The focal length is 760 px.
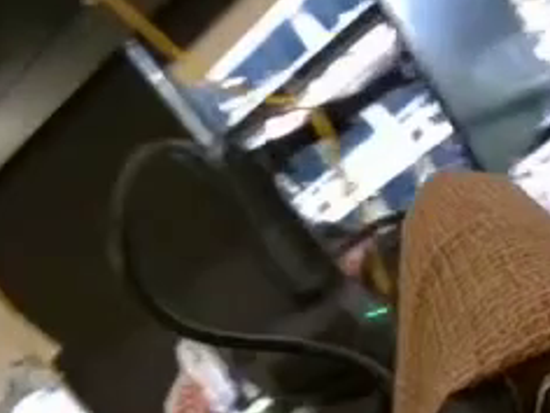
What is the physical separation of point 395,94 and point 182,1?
2.54m

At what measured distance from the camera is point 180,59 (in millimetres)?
3596

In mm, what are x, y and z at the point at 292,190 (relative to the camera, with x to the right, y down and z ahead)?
(30, -22, 1113)

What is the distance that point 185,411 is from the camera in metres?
3.57

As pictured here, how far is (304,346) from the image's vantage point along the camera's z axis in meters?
0.33

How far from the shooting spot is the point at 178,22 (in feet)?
11.74

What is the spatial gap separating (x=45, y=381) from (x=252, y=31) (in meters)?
2.07

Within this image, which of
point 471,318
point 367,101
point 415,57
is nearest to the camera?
point 471,318

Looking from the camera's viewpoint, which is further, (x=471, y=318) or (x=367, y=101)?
(x=367, y=101)

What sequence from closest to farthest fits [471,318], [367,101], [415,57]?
1. [471,318]
2. [415,57]
3. [367,101]

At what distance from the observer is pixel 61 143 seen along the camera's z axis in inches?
149.65

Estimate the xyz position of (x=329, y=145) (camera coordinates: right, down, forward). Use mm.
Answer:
(88, -91, 1167)

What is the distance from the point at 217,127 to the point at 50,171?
81.8 centimetres

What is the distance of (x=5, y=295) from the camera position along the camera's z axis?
13.155 ft

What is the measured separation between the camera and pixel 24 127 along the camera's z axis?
3839 mm

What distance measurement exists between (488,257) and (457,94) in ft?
2.75

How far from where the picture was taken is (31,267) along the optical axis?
3.94 m

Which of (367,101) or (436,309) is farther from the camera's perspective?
(367,101)

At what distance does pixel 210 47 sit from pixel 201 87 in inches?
7.58

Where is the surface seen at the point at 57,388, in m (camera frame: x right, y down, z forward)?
(-1.081, 0.937, 4.084)

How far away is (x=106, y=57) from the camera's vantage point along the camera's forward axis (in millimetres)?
3643

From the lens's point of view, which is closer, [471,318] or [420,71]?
[471,318]

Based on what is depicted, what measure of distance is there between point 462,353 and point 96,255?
381.4 cm
